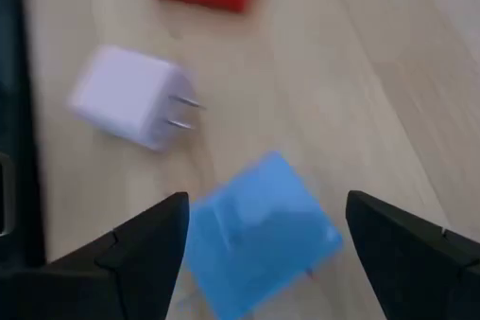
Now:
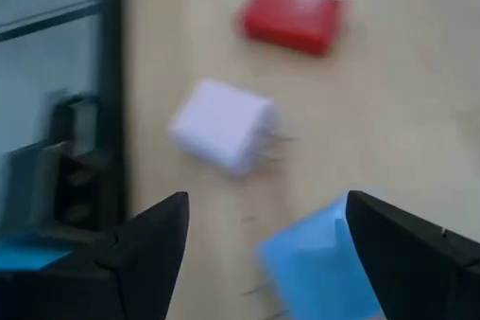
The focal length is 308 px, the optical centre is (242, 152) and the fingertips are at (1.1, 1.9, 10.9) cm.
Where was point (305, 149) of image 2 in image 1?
[220, 115]
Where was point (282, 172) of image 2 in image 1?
[198, 142]
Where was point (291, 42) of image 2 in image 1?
out of view
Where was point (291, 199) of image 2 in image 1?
[208, 170]
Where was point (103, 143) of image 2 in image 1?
[4, 128]
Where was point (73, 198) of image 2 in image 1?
out of view
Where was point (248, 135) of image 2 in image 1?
[153, 105]
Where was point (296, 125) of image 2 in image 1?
[210, 90]
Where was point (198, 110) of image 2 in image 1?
[98, 81]
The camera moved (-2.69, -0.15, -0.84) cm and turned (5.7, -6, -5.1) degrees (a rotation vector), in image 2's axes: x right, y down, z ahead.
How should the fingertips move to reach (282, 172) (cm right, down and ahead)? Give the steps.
Same point in image 1: (198, 142)
Lens distortion: small
With the camera's turn undone = (198, 142) rotated by (-5.7, 6, 5.1) degrees = (230, 170)
Shift in x = 230 - 282 = -52 px
Pixels from centre = 230 - 242 = -12 px
Depth = (focal length * move right - pixels from centre * move ahead) / shift = (308 * (-2.69) - (-12) * (-0.84)) / (-52) = (-828.52 - 10.08) / (-52) = -838.6 / (-52) = 16.1 cm
Right of the camera = (x - centre x) * depth / focal length = (282 - 242) * 16.1 / 308 = 2.1 cm
Down from the camera = (y - centre y) * depth / focal length = (172 - 152) * 16.1 / 308 = 1.0 cm
Offset = (right, down, depth) - fingertips = (2.1, 1.0, 16.1) - (1.1, 1.9, 10.9) = (1.0, -0.9, 5.2) cm
Would closing now pinch that exact spot? no
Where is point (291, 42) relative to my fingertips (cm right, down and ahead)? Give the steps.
Same point in image 1: out of view, so can't triangulate
Depth by eye: about 19.2 cm
Right of the camera = (x - centre x) * depth / focal length = (291 - 242) * 19.2 / 308 = 3.1 cm
Down from the camera = (y - centre y) * depth / focal length = (42 - 152) * 19.2 / 308 = -6.9 cm
Offset = (right, down, depth) - fingertips = (3.1, -6.9, 19.2) - (1.1, 1.9, 10.9) = (2.0, -8.8, 8.3) cm
Would closing now pinch that exact spot? no
